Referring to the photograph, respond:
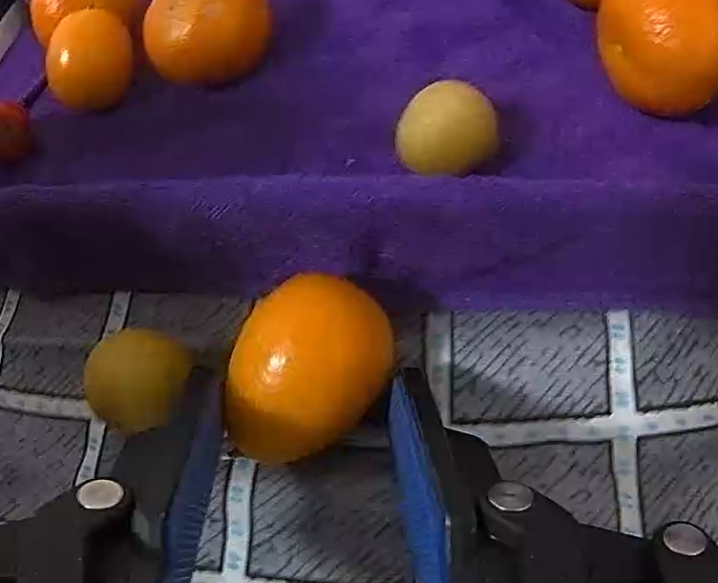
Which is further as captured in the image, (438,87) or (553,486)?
(438,87)

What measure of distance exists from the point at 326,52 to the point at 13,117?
110 millimetres

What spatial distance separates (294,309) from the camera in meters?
0.113

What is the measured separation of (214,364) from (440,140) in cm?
7.6

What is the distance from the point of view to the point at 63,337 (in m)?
0.150

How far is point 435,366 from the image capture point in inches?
5.12

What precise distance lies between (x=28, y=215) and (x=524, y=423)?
0.419 ft

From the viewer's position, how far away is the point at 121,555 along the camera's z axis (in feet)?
0.229

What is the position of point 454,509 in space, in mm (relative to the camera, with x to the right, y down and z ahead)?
(14, 32, 81)

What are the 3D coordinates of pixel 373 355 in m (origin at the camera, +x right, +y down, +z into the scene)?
(0.003, 0.012, 0.112)

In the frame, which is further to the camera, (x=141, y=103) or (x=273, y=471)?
(x=141, y=103)

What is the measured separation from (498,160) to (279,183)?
0.063 meters

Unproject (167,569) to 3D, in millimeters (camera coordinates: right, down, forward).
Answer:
(-25, 38, 70)

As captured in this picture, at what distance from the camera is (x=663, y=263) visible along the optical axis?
0.360 feet

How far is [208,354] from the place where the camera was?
141 mm

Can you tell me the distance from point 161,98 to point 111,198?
0.073 metres

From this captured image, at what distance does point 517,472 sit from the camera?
0.117 meters

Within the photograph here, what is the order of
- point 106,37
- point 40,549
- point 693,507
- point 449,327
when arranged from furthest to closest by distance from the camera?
point 106,37
point 449,327
point 693,507
point 40,549

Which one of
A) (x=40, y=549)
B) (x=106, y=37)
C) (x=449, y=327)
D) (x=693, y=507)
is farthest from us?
(x=106, y=37)

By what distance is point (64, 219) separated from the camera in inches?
5.05

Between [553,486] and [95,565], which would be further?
[553,486]

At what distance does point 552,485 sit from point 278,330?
0.213ft

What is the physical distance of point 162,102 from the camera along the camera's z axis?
7.10 inches
